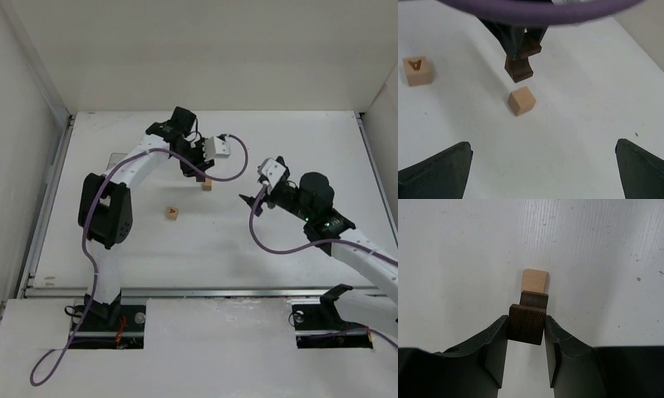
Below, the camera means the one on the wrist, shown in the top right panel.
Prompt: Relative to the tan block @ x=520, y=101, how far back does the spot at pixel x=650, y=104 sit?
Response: 10.7cm.

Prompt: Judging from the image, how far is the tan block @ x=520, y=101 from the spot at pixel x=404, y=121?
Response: 15.9cm.

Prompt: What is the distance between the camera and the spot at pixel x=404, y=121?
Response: 35.0cm.

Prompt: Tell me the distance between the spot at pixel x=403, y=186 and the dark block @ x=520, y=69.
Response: 26.3cm.

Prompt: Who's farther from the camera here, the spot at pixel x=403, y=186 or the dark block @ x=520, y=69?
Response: The dark block @ x=520, y=69.

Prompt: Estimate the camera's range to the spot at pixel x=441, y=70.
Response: 40.6cm.

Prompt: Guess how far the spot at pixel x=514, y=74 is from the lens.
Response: 33.9cm.

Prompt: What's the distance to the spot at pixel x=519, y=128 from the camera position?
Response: 38.8cm.

